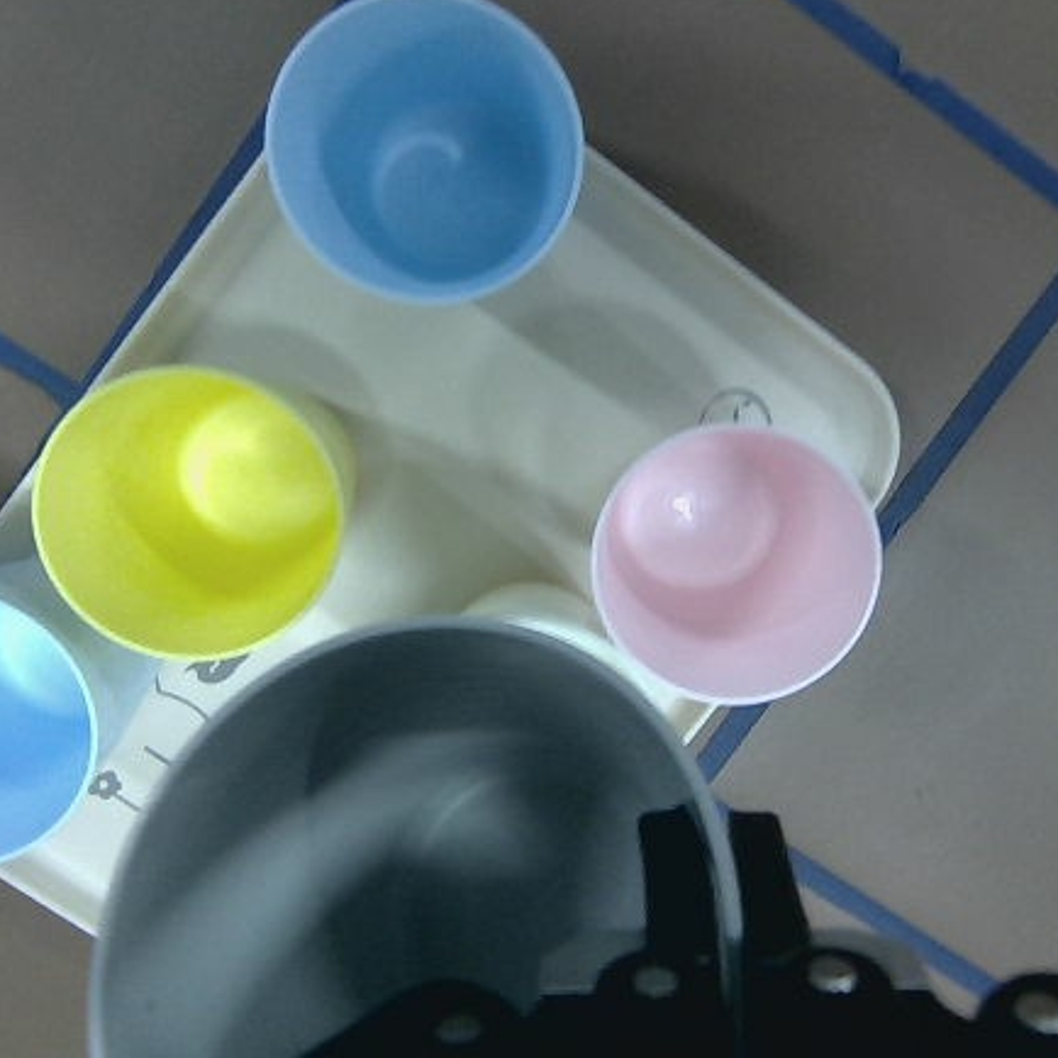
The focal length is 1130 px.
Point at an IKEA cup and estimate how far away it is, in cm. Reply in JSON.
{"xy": [186, 491], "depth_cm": 32.2}
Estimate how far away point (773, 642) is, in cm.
29.8
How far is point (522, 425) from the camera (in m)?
0.35
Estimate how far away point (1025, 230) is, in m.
0.36
